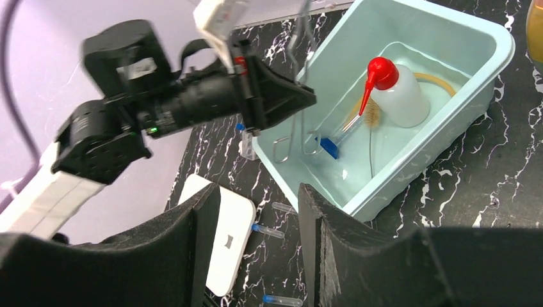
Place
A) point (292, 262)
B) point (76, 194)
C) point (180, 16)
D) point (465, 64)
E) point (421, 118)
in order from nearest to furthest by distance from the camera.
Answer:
point (76, 194)
point (465, 64)
point (421, 118)
point (292, 262)
point (180, 16)

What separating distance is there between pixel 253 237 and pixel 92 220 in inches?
20.11

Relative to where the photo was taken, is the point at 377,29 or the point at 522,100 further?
the point at 377,29

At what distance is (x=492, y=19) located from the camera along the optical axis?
1.315 ft

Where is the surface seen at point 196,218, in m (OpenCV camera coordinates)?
(-0.027, 0.023, 0.101)

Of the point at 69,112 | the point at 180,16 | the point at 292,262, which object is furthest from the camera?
the point at 180,16

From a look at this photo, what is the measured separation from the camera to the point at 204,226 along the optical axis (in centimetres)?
11.3

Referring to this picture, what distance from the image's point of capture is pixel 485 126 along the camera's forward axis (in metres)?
0.373

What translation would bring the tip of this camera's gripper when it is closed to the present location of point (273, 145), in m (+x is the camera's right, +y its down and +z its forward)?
(0.011, -0.036, 0.318)

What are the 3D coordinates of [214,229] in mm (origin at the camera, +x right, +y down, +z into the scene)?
(-27, 35, 131)

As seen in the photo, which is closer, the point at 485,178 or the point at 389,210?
the point at 485,178

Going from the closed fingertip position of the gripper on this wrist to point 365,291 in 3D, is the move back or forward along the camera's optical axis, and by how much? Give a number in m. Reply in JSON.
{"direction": "back", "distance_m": 0.095}

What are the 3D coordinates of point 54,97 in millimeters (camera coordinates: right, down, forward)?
(-527, -143, 665)

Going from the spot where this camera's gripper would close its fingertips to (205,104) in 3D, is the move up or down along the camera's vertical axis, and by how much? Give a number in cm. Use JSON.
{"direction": "up", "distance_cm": 7.3}

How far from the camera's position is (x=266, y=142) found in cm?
46.0

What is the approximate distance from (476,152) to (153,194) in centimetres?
84.7

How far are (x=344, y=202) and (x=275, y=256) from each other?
0.183 m

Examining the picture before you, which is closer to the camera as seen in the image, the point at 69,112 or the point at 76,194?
the point at 76,194

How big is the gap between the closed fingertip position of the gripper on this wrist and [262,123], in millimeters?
184

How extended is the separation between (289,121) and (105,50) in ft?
0.940

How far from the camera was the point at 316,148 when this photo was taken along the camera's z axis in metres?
0.526

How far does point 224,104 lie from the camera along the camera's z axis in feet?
0.989

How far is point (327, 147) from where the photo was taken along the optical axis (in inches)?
19.04

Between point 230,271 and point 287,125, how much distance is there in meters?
0.350

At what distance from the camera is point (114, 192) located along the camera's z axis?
809mm

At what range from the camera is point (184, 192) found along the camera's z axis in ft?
2.568

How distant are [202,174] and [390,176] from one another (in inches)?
22.59
